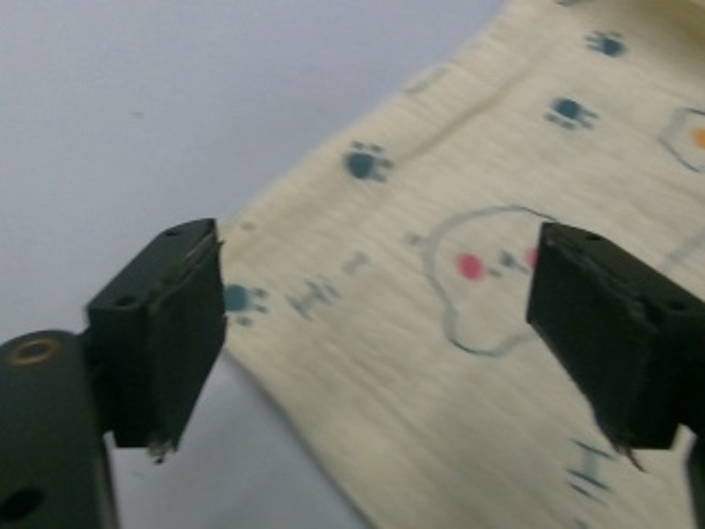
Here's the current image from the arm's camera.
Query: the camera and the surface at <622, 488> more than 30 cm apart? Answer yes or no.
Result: no
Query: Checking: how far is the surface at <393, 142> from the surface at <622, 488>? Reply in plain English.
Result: I get 12.9 cm.
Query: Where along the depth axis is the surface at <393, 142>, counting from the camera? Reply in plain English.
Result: It's about 17.6 cm away.
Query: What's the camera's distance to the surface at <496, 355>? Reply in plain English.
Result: The camera is 14.3 cm from the surface at <496, 355>.
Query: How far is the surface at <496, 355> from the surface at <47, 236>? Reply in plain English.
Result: Approximately 15.1 cm.
